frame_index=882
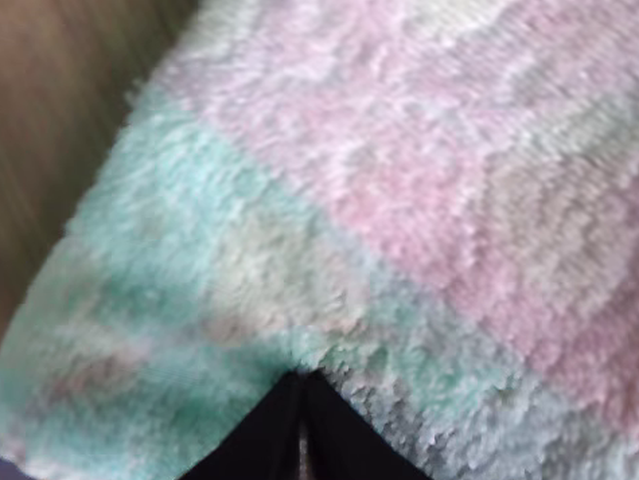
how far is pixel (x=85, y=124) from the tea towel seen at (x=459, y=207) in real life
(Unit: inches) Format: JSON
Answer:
{"result_in": 3}
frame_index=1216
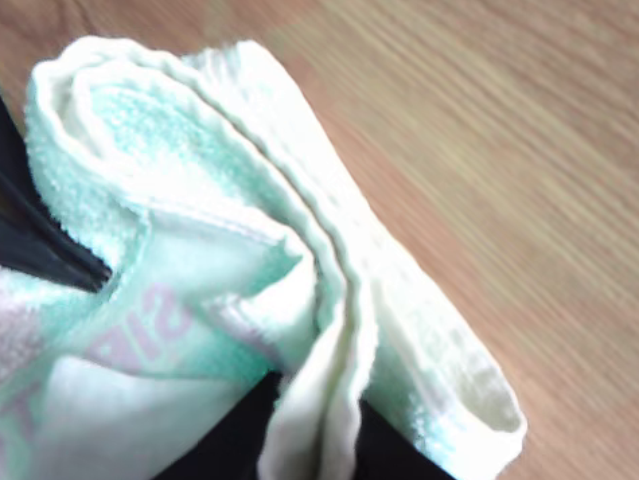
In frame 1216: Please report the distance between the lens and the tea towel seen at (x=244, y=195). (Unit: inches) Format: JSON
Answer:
{"result_in": 5}
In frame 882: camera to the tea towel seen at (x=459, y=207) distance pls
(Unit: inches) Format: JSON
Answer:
{"result_in": 5}
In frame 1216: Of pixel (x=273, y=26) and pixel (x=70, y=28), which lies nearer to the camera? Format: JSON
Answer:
{"result": "pixel (x=273, y=26)"}
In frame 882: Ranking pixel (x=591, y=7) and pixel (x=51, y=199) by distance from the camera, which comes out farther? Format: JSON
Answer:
{"result": "pixel (x=51, y=199)"}
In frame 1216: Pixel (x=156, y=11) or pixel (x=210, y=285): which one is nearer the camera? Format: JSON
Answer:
{"result": "pixel (x=210, y=285)"}
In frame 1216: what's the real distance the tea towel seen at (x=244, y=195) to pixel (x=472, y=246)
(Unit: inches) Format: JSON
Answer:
{"result_in": 2}
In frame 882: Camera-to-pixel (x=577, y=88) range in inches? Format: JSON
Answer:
{"result_in": 5}
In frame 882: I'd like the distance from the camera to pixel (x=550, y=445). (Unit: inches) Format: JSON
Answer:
{"result_in": 5}
